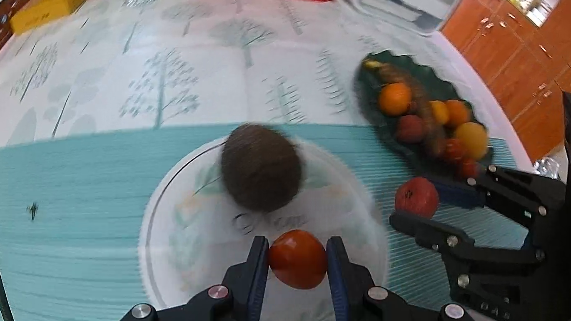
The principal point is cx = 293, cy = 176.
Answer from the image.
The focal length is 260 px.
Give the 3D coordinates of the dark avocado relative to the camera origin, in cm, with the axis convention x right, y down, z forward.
-2.0, -0.9, 15.7

